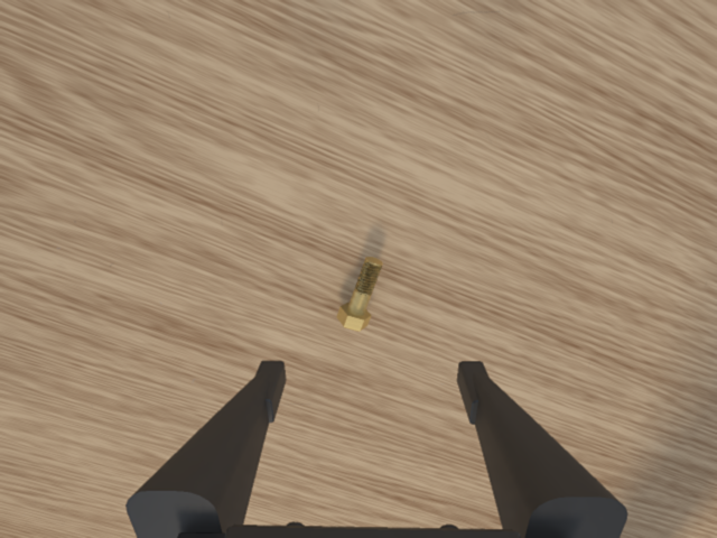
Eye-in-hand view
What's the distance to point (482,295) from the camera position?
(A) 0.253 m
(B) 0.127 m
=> A
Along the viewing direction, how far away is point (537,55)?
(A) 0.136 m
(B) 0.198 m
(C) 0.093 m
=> B
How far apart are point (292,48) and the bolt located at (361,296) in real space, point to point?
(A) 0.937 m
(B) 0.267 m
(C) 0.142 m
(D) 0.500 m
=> C
